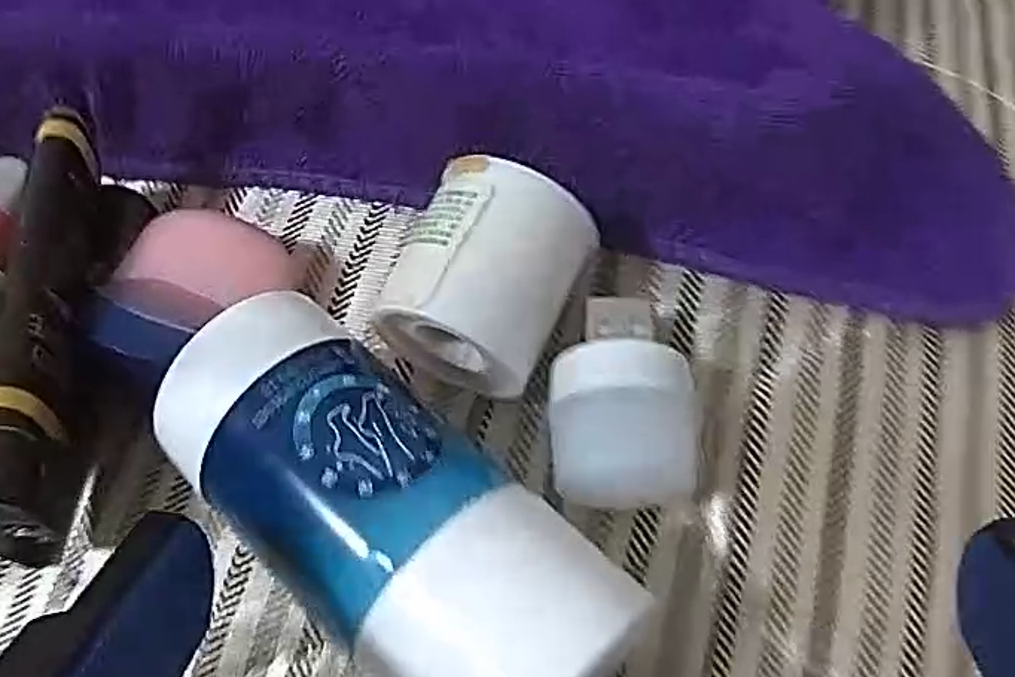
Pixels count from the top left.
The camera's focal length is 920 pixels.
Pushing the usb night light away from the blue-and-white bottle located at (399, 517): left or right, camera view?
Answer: right
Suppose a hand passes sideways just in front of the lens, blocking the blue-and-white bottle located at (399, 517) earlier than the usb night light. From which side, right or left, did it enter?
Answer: left
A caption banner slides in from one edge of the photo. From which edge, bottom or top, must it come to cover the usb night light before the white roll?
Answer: bottom
